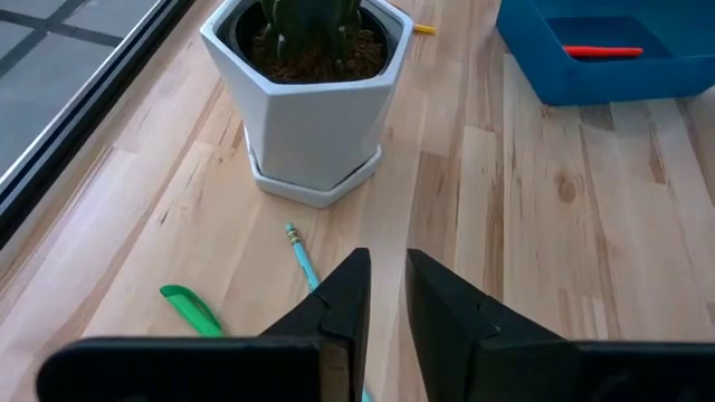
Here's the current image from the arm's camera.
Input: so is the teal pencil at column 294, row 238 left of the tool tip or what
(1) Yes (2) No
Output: (1)
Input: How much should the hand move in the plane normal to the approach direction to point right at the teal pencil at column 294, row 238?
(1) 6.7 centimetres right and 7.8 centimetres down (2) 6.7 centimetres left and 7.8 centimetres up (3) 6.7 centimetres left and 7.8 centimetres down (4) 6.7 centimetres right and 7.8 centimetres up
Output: (3)
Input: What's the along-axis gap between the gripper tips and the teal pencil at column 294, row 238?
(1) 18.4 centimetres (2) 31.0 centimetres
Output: (1)
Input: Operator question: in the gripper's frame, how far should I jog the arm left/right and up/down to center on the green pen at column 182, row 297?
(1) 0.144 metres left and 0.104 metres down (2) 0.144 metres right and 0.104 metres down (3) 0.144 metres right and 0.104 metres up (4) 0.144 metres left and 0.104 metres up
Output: (1)
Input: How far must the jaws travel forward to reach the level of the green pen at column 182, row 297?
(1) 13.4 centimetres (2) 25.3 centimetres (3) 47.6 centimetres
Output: (1)
